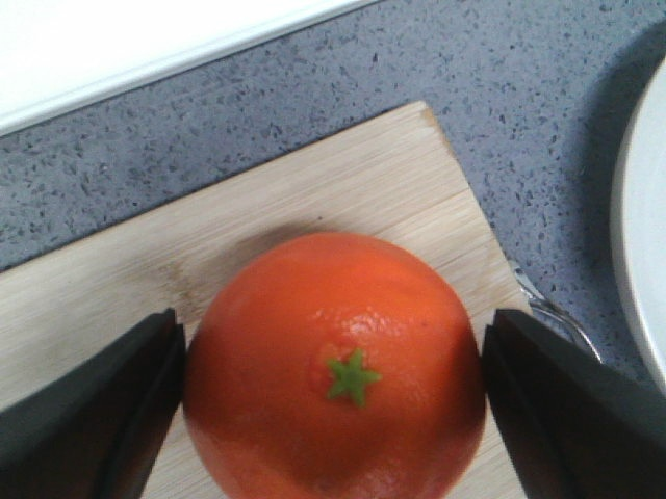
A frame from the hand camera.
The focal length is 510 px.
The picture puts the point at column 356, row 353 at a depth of 10 cm.
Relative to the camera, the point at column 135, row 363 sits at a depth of 9 cm.
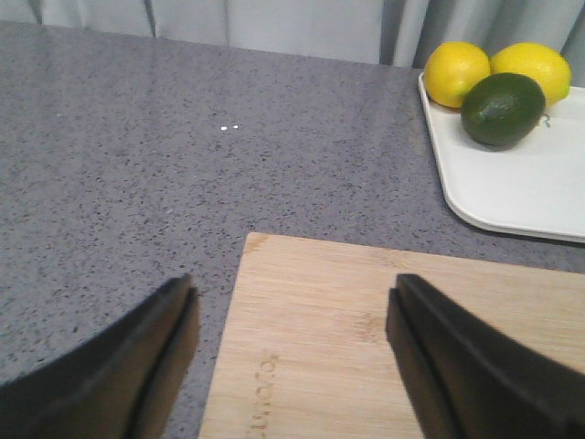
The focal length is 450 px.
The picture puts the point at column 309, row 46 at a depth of 56 cm.
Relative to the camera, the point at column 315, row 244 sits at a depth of 30 cm.
